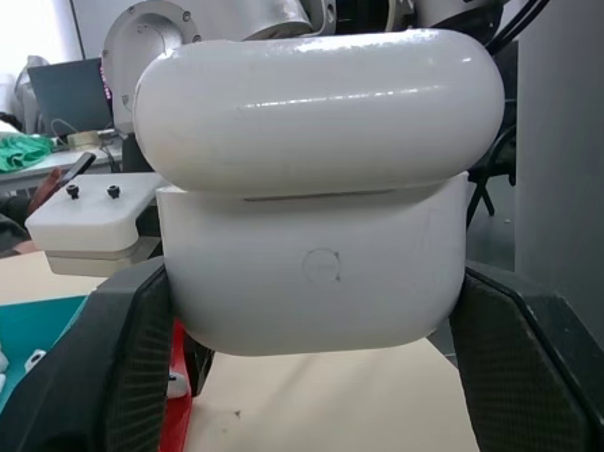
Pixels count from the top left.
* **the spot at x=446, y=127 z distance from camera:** 7.4 centimetres.
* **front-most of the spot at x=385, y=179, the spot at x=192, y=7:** The spot at x=385, y=179.
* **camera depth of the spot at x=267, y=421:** 28.7 centimetres.
